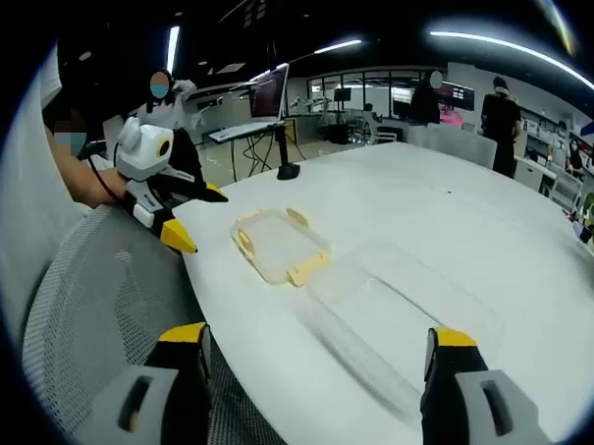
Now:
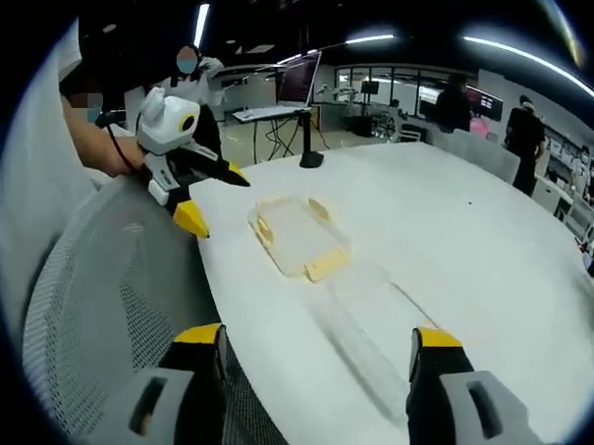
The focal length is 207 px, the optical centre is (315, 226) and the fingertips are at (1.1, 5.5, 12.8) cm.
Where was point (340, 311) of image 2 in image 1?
[326, 312]
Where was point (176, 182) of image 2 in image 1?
[159, 204]
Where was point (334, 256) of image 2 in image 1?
[315, 259]
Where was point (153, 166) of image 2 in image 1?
[136, 192]
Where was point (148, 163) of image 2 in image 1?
[131, 189]
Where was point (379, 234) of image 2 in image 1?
[359, 234]
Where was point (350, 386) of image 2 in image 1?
[349, 388]
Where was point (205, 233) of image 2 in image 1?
[193, 247]
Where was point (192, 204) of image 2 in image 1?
[177, 223]
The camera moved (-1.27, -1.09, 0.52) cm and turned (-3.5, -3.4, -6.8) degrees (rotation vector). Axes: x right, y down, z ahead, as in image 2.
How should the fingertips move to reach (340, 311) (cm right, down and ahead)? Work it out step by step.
In image 1: (326, 312)
Lens distortion: small
With the camera's turn undone = (326, 312) rotated by (3.5, 3.4, 6.8) degrees = (329, 299)
Parallax in y = 299 - 311 = -12 px
Pixels from centre = 299 - 226 = 73 px
Depth = (focal length * move down - pixels from centre * move ahead) / parallax = (207 * (-1.09) - 73 * 0.52) / (-12) = (-225.63 - 37.96) / (-12) = -263.59 / (-12) = 22.0 cm
Right of the camera ~ 2.8 cm
Down from the camera ~ 9.7 cm
Offset = (right, down, depth) - fingertips = (2.8, 9.7, 22.0) - (1.1, 5.5, 12.8) = (1.7, 4.2, 9.2) cm
Between the fingers? no
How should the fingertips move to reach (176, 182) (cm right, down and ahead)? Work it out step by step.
In image 1: (159, 204)
Lens distortion: too large to triangulate
Depth ~ 20.4 cm
Right of the camera ~ -16.8 cm
Down from the camera ~ -5.3 cm
Offset = (right, down, depth) - fingertips = (-16.8, -5.3, 20.4) - (1.1, 5.5, 12.8) = (-17.9, -10.8, 7.6) cm
Between the fingers? no
